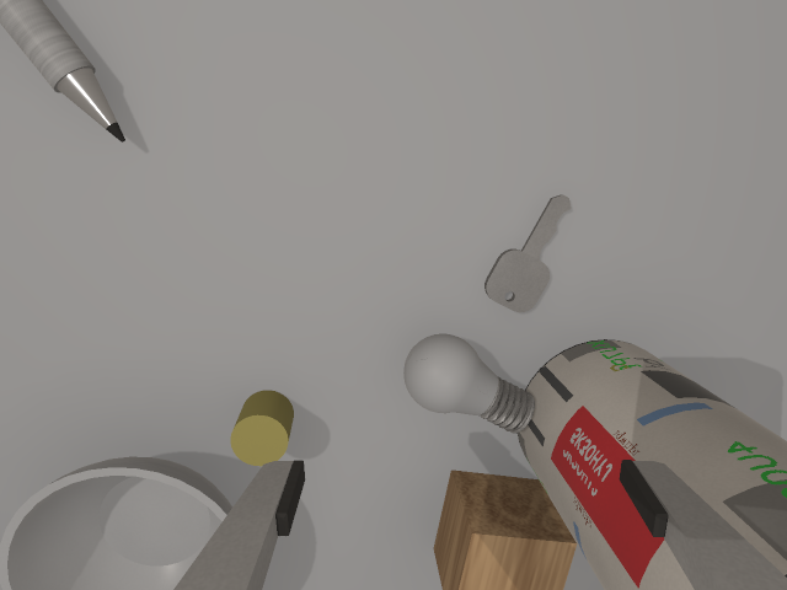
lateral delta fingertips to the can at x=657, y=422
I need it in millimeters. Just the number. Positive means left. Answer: -59
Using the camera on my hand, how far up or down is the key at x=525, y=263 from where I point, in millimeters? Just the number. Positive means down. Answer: -18
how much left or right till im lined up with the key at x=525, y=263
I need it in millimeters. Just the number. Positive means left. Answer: -33
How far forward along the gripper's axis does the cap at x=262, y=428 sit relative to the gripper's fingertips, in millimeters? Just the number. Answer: 68
